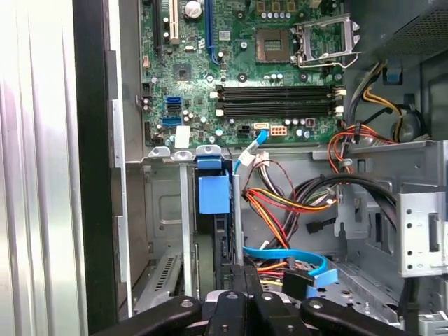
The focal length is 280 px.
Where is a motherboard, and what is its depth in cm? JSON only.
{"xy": [221, 73], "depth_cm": 33.4}
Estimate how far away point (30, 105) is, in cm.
34.2
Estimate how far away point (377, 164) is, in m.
0.28
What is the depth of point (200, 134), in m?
0.33
